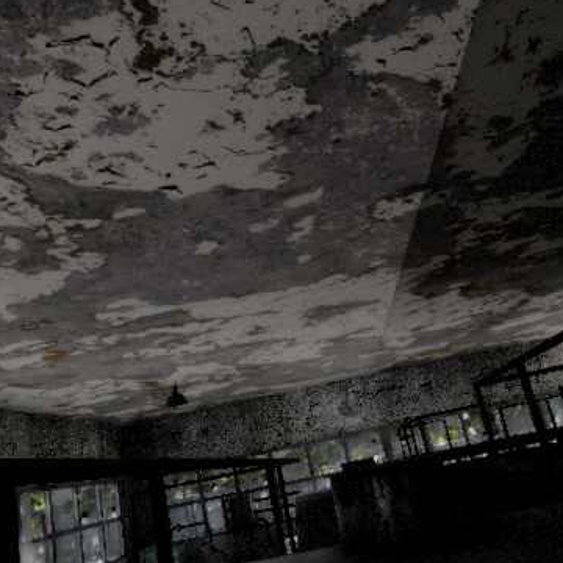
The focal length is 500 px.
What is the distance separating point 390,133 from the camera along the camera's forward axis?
4.57 m

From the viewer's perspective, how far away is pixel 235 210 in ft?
17.3

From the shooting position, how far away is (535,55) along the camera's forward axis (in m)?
4.01

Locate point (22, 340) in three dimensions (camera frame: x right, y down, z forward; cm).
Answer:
(-390, 93, 762)

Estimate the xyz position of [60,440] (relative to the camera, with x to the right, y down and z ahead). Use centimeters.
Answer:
(-606, 441, 1347)

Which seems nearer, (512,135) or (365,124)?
(365,124)

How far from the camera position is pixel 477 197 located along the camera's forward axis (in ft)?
19.8

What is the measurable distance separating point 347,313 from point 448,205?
388cm

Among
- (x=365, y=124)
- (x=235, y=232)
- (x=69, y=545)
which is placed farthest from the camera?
(x=69, y=545)

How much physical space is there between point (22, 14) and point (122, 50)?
547 mm

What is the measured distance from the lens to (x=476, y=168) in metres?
5.40

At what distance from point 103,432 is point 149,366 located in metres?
7.07

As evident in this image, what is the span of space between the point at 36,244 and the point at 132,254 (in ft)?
3.16

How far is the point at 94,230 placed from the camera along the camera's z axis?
5.14 meters

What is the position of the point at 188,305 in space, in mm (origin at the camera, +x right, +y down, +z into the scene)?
(-1390, 409, 7580)

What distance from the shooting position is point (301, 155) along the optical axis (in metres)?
4.63

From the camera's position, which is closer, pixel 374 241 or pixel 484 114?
pixel 484 114

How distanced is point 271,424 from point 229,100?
14801 millimetres

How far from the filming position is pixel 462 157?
5152 mm

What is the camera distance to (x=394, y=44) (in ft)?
12.0

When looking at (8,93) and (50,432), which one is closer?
(8,93)

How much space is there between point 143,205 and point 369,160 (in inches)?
86.1

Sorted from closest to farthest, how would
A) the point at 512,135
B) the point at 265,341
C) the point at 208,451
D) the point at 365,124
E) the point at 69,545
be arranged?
the point at 365,124, the point at 512,135, the point at 265,341, the point at 208,451, the point at 69,545
